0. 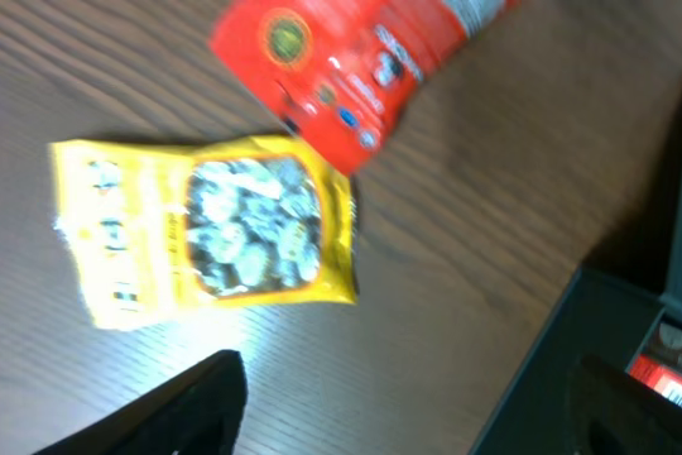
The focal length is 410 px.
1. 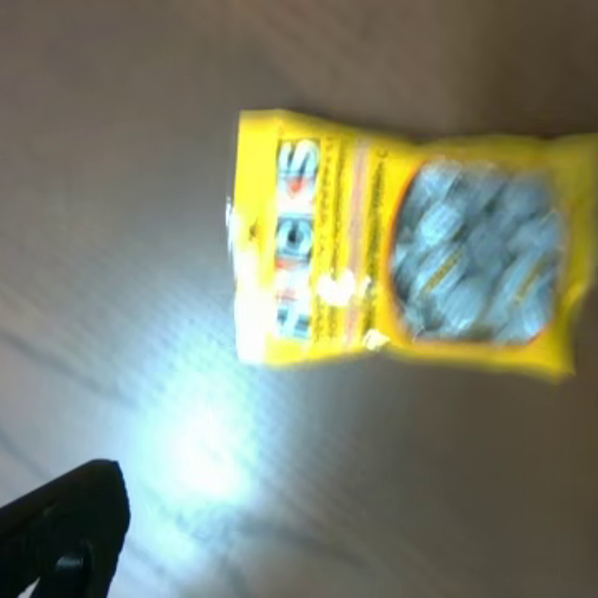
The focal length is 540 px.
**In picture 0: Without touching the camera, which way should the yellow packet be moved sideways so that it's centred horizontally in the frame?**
Right.

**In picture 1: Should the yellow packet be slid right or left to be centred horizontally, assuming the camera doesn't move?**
Left.

